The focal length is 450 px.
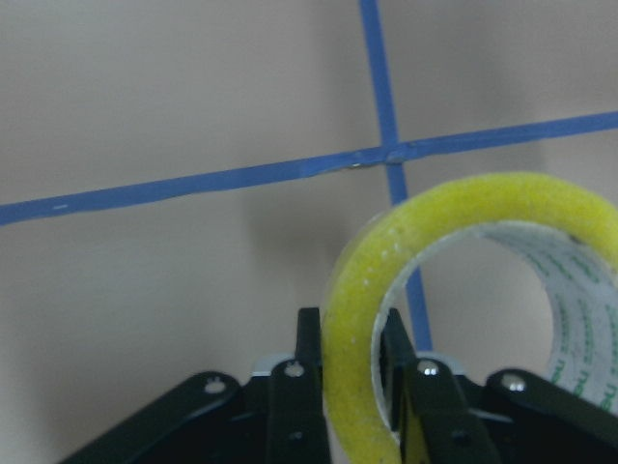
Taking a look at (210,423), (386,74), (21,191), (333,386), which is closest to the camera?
(210,423)

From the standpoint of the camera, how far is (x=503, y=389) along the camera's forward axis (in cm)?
10.7

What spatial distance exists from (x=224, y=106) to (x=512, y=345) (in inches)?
8.67

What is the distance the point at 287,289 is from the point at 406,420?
14.8 cm

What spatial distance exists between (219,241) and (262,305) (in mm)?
43

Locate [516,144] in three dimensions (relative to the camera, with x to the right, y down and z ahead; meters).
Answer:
(0.125, -0.055, 0.274)

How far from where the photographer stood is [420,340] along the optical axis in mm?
261

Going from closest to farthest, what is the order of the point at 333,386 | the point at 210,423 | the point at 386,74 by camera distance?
the point at 210,423, the point at 333,386, the point at 386,74

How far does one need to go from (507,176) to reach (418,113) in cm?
13.3

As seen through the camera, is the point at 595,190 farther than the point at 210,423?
Yes

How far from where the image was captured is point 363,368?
137 mm

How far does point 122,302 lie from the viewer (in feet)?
0.778

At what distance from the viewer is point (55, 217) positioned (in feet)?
0.764

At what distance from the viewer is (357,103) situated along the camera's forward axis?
258 mm

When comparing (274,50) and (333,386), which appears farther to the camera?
(274,50)

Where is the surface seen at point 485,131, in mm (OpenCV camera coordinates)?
(104, -61, 269)

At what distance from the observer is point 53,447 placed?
232 mm

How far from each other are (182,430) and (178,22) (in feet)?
0.727

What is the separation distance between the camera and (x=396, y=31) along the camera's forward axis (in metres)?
0.263

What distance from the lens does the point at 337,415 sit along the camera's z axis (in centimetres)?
13.7

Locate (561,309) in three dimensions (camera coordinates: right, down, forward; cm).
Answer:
(10.3, 3.1, 18.5)

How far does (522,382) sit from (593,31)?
273 mm

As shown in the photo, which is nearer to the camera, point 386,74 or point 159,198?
point 159,198
